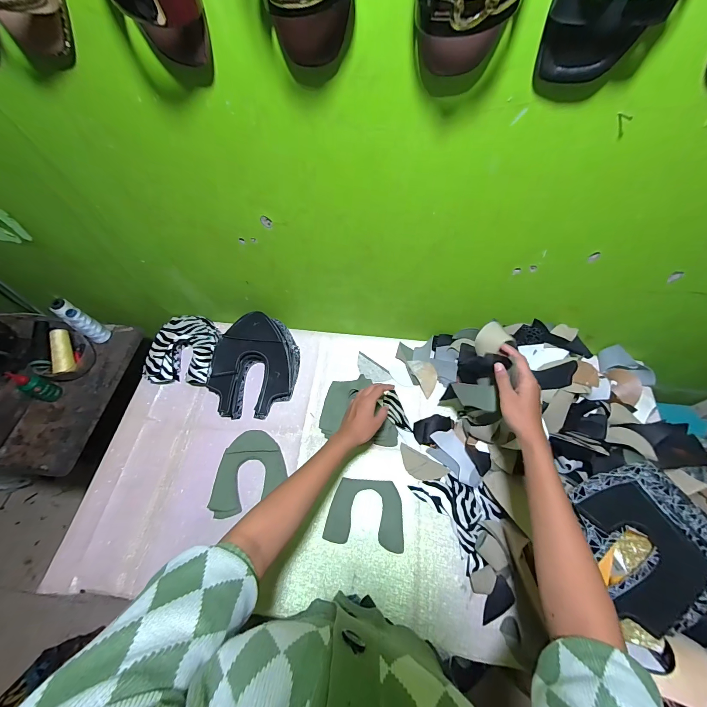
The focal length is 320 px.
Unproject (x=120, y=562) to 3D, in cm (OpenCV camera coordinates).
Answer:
(-45.0, 40.3, 61.8)

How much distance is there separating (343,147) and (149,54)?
247 millimetres

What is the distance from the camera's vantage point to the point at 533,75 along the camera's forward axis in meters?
0.344

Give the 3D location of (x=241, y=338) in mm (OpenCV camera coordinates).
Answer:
(-258, -34, 737)

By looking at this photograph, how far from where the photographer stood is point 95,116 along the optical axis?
46.5 cm

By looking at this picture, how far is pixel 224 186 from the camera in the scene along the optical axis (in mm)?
533

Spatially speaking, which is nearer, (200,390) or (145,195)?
(145,195)

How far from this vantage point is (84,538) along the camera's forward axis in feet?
2.091

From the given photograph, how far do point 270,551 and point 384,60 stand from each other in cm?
57.3

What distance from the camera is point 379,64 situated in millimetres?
356

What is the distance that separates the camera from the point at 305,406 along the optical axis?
0.755 m

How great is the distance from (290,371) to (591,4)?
0.687m

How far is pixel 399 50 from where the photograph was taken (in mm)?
343

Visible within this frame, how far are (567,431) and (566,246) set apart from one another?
0.359 m

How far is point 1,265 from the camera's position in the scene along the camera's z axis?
0.830 m

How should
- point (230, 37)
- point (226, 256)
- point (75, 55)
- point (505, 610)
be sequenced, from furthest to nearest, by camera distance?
point (226, 256) → point (505, 610) → point (75, 55) → point (230, 37)

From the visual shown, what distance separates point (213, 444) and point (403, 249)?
577 millimetres

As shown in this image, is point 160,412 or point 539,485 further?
point 160,412

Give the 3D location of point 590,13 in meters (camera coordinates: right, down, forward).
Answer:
(0.208, -0.299, 0.281)

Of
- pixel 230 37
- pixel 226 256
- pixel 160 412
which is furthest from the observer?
pixel 160 412

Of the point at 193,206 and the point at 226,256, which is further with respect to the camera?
the point at 226,256

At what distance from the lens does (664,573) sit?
474 millimetres

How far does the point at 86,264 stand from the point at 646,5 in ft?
3.320
